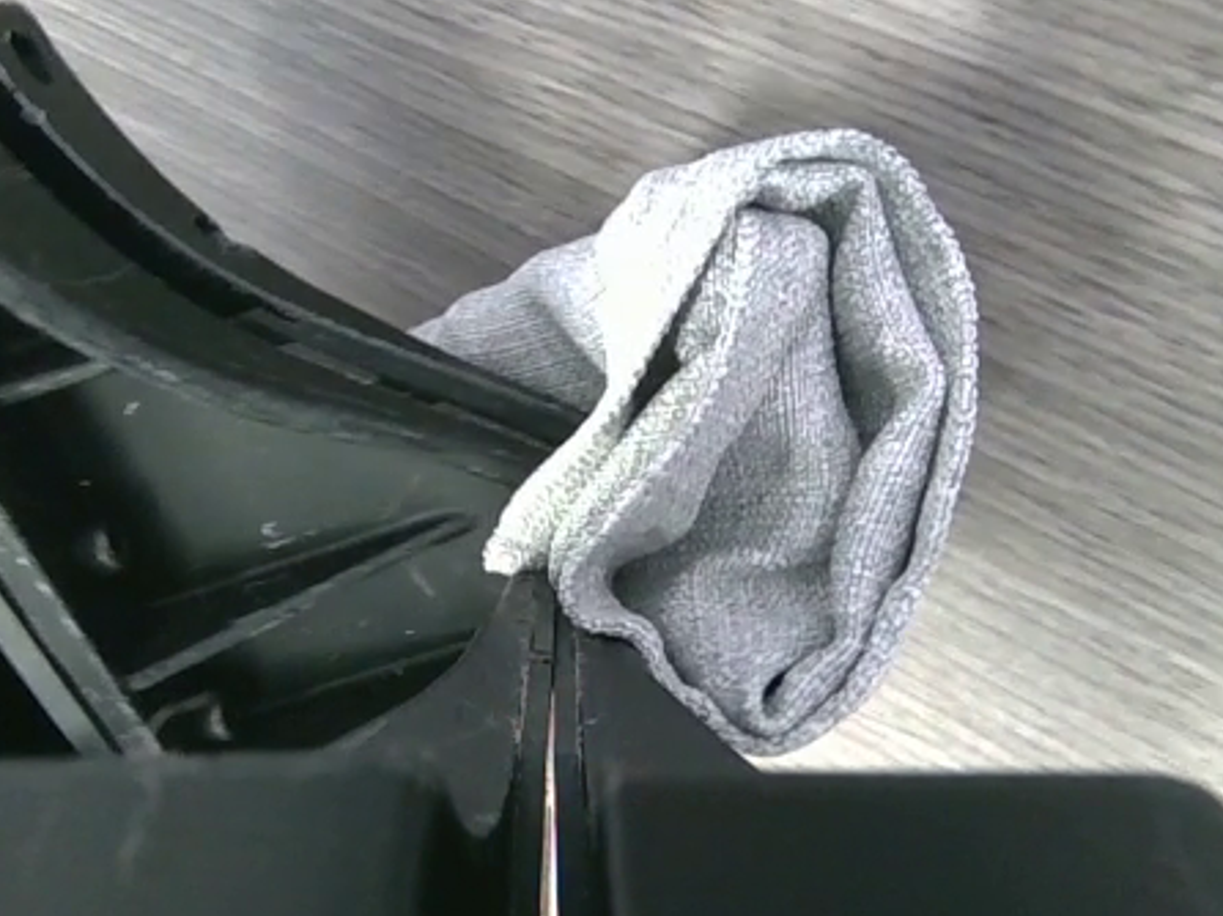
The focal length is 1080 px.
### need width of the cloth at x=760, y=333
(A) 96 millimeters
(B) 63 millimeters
B

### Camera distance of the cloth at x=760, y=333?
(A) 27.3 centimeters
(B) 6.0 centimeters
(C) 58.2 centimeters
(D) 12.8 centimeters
D

